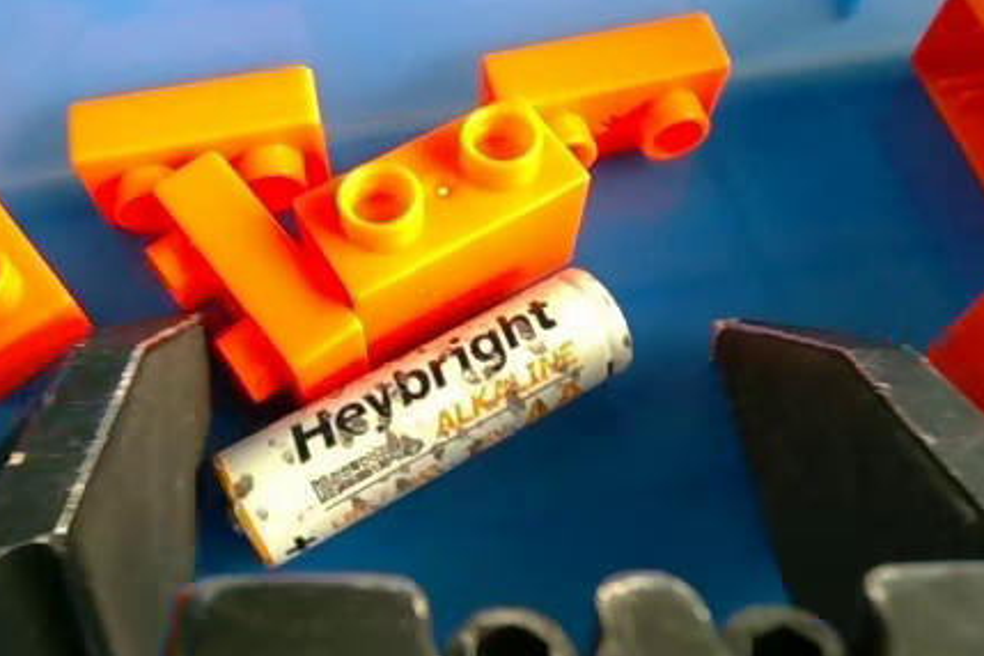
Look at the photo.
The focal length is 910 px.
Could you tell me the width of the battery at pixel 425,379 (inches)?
0.6 inches

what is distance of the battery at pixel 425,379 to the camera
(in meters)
0.104 meters

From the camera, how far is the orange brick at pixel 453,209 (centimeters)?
10.2 centimeters

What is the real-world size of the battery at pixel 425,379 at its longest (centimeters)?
5.1 centimeters

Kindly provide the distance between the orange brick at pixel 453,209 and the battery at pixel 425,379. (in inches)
0.8 inches

